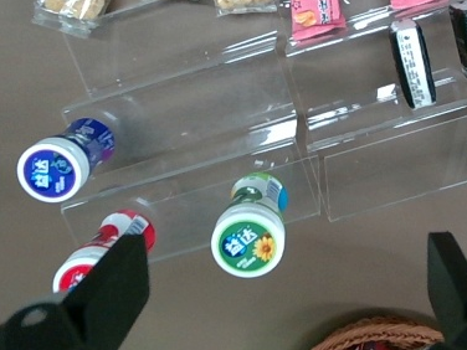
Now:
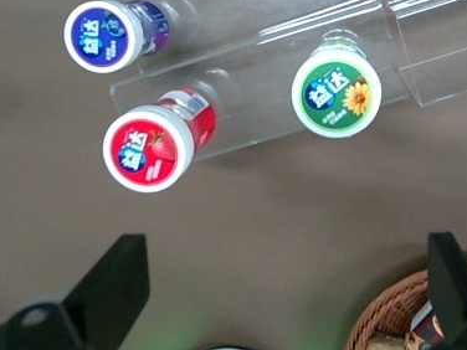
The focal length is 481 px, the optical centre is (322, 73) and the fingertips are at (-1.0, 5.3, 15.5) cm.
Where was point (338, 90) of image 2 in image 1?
[249, 242]
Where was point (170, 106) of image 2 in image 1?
[112, 240]
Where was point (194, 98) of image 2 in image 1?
[135, 221]
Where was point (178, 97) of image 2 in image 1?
[120, 224]
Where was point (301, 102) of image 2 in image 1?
[219, 251]
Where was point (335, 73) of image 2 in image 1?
[246, 230]
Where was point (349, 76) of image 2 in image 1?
[257, 232]
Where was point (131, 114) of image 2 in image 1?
[77, 259]
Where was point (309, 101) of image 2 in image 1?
[225, 250]
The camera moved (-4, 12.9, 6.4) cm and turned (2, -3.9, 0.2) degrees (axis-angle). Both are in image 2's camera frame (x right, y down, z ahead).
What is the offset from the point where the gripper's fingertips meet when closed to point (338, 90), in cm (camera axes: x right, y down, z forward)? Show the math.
In image 1: (249, 242)
Lens distortion: small
Without the rotation = (249, 242) rotated by (-2, 3.9, -0.2) degrees = (282, 260)
Parallax in y = 260 - 90 = 170 px
Pixels from centre = 260 - 73 = 187 px
Depth = (focal length * move down - pixels from centre * move ahead) / parallax = (481 * 12.9 - 187 * 6.4) / 170 = (6204.9 - 1196.8) / 170 = 5008.1 / 170 = 29.5 cm
Right of the camera = (x - centre x) * depth / focal length = (338 - 322) * 29.5 / 481 = 1.0 cm
Down from the camera = (y - centre y) * depth / focal length = (90 - 73) * 29.5 / 481 = 1.0 cm
From the fingertips = (right, down, depth) - fingertips = (1.0, 1.0, 29.5) - (-1.0, 5.3, 15.5) = (2.0, -4.3, 14.0) cm
Between the fingers? no
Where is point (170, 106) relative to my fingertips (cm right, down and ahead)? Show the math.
In image 1: (112, 240)
Lens distortion: small
Without the rotation = (112, 240) rotated by (-2, 3.9, -0.2) degrees = (148, 255)
Parallax in y = 255 - 106 = 149 px
Pixels from centre = 255 - 73 = 182 px
Depth = (focal length * move down - pixels from centre * move ahead) / parallax = (481 * 12.9 - 182 * 6.4) / 149 = (6204.9 - 1164.8) / 149 = 5040.1 / 149 = 33.8 cm
Right of the camera = (x - centre x) * depth / focal length = (170 - 322) * 33.8 / 481 = -10.7 cm
Down from the camera = (y - centre y) * depth / focal length = (106 - 73) * 33.8 / 481 = 2.3 cm
From the fingertips = (right, down, depth) - fingertips = (-10.7, 2.3, 33.8) - (-1.0, 5.3, 15.5) = (-9.7, -3.0, 18.3) cm
Between the fingers? no
